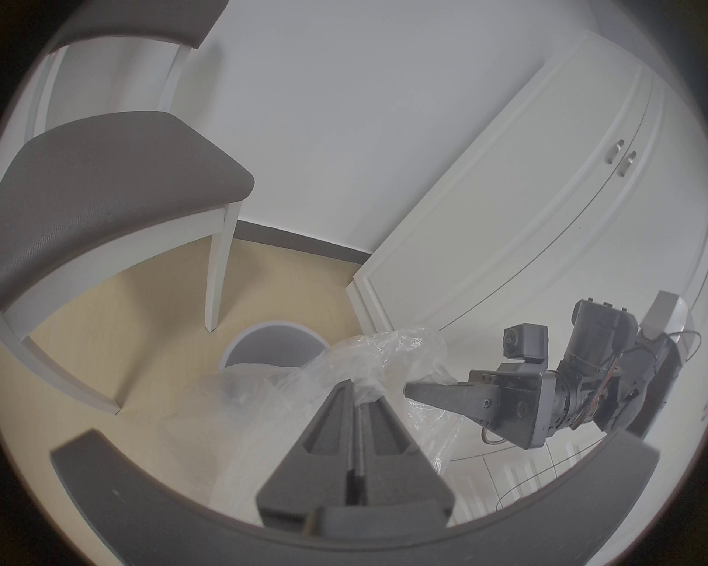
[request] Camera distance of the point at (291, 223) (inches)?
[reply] Its depth is about 30.3in.
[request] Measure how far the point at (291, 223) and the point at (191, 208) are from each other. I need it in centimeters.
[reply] It comes to 65.1cm.
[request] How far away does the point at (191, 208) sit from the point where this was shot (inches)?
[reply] The depth is 6.0in.
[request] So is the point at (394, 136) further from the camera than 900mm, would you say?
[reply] Nope.
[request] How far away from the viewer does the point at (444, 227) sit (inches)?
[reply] Maybe 21.9in.
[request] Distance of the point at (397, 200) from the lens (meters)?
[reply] I'd say 0.864m.
